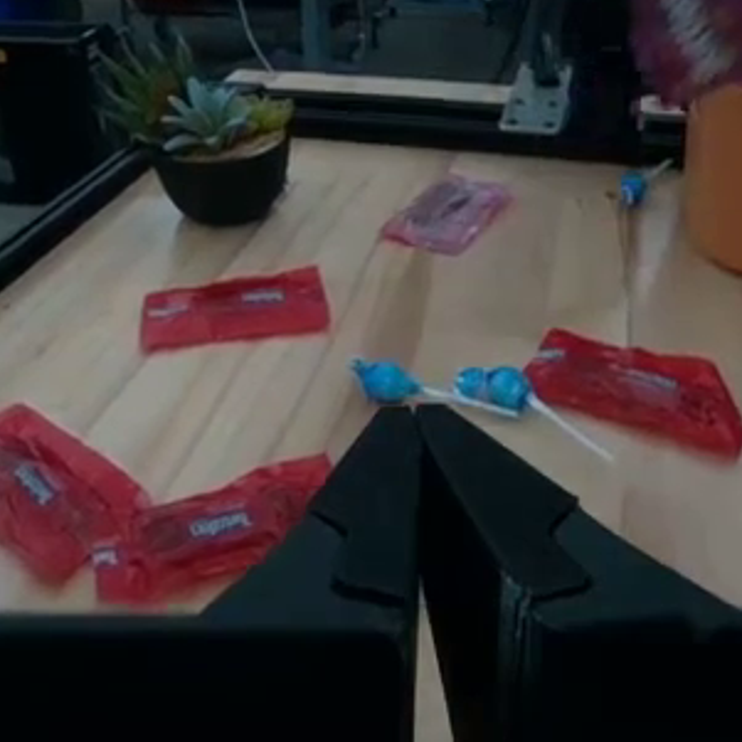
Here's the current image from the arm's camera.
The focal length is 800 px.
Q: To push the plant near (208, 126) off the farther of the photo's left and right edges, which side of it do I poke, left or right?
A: left
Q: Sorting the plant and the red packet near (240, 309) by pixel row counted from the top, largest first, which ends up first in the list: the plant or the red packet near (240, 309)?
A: the red packet
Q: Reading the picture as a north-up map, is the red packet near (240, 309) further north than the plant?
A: no
